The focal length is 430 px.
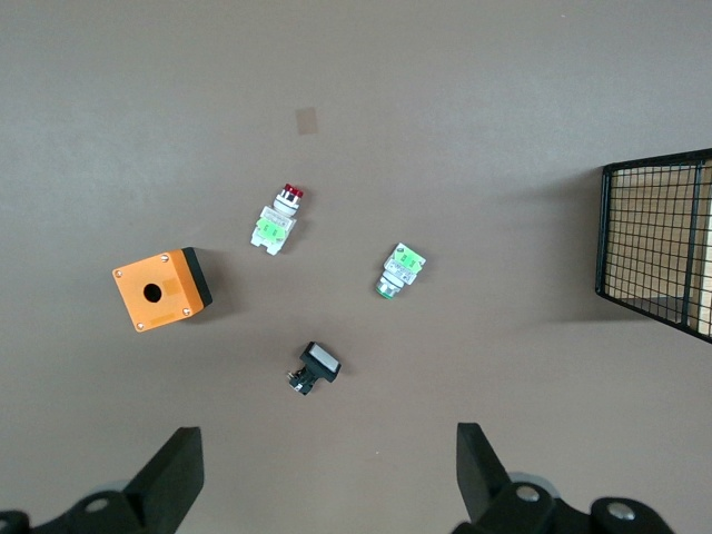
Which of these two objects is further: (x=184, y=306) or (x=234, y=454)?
(x=234, y=454)

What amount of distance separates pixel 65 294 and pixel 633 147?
725 mm

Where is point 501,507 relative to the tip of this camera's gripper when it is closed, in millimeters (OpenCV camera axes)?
(44, -7, -64)

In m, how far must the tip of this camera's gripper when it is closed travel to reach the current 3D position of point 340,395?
0.414

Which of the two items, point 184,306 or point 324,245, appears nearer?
point 184,306

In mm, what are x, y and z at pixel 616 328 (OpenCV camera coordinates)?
(324, 72, 538)

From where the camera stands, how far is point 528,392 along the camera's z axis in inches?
21.91

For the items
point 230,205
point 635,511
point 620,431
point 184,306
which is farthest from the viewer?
point 620,431

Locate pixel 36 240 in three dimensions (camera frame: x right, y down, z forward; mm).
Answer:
(-410, -39, 541)

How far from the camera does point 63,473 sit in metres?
0.599

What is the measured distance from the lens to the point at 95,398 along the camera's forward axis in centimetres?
57.8

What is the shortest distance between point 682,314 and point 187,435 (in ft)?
1.413

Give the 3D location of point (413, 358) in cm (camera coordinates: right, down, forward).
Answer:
(6.9, 11.2, 55.4)

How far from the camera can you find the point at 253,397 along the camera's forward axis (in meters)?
0.570

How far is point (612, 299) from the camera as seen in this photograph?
50.0 centimetres

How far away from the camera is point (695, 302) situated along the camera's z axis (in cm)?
37.8

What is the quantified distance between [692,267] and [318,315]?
39.1 centimetres

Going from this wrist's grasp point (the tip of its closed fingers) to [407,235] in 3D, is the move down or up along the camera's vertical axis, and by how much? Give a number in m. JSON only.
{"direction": "up", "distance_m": 0.107}

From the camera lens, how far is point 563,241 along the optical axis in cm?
52.2

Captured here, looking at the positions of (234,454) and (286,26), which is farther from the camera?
(234,454)

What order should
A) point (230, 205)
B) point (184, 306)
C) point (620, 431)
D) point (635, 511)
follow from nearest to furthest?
point (635, 511), point (184, 306), point (230, 205), point (620, 431)

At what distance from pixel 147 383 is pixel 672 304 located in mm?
627

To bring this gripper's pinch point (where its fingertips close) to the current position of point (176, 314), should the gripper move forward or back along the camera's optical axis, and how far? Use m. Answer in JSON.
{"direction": "forward", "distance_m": 0.322}

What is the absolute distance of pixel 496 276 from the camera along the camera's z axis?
20.93 inches

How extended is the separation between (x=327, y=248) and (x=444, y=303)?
0.527 feet

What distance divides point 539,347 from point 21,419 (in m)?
0.700

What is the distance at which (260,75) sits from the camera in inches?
19.64
